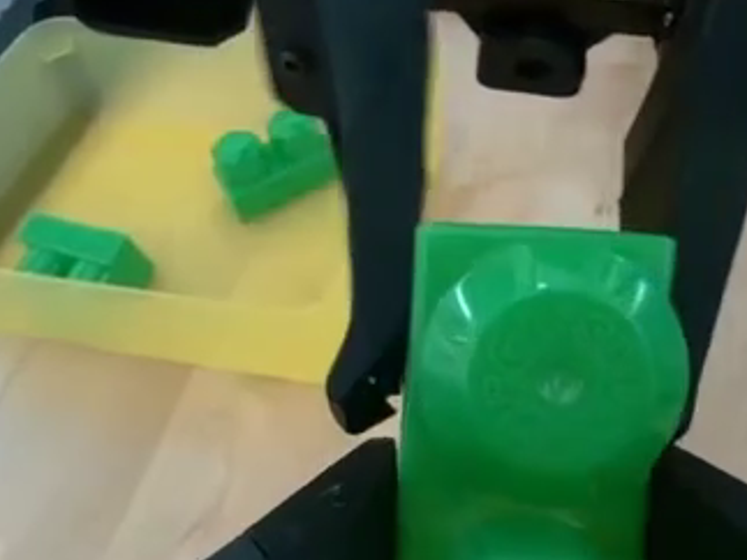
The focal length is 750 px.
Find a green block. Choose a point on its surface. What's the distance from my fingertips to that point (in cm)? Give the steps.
Where the fingertips would meet: at (514, 487), depth ~ 11.0 cm
Green block: at (544, 389), depth ~ 8.2 cm
Ahead = object depth - fingertip depth = 8.2 - 11.0 = -2.8 cm
Right of the fingertips ~ 0.1 cm
Down from the fingertips ~ -1.5 cm
Total distance = sqrt(ahead**2 + right**2 + down**2) = sqrt((-2.8)**2 + 0.1**2 + (-1.5)**2) = 3.2 cm
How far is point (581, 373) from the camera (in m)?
0.083
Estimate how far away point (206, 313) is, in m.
0.309
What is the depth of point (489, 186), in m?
0.406
